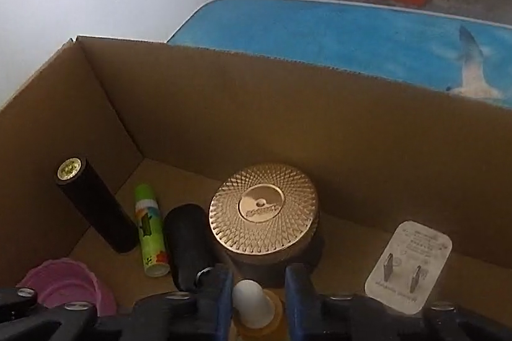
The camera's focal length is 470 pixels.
Question: How wide does the gold cap at column 264, row 210 measure?
A) 0.6 inches
B) 1.2 inches
C) 2.2 inches
D) 4.0 inches
Answer: C) 2.2 inches

Question: Estimate, in the real 3D scene, the distance from the gold cap at column 264, row 210 to the pink lid at column 58, row 283.
A) 10.1 inches
B) 1.6 inches
C) 3.0 inches
D) 5.5 inches
Answer: D) 5.5 inches

Question: How far back from the lens is the gold cap at column 264, row 210?
A) 8.9 inches
B) 13.3 inches
C) 4.0 inches
D) 6.0 inches
Answer: A) 8.9 inches

